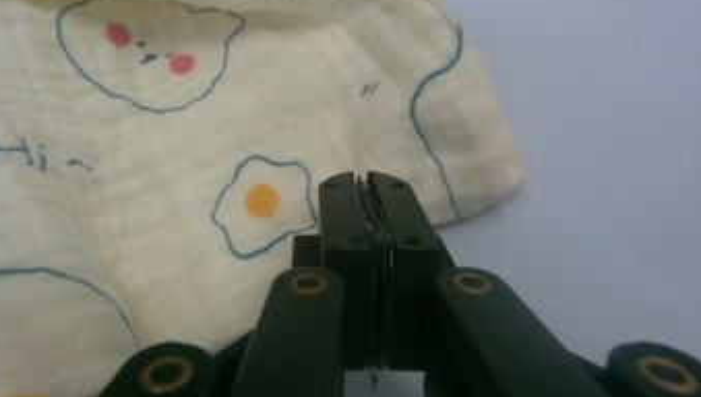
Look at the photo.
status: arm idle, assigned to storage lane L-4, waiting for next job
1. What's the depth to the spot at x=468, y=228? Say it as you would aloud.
Twelve centimetres.
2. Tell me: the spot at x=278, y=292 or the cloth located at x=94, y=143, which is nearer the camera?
The spot at x=278, y=292.
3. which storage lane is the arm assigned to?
L-4
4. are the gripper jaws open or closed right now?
The gripper jaws are closed, or very nearly so.
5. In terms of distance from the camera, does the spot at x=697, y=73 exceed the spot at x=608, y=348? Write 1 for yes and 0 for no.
1
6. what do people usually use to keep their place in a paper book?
a bookmark
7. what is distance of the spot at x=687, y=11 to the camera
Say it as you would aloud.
Fifteen centimetres.
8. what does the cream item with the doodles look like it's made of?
It looks like thin woven fabric, maybe cotton gauze.
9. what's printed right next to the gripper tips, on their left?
a fried egg drawing
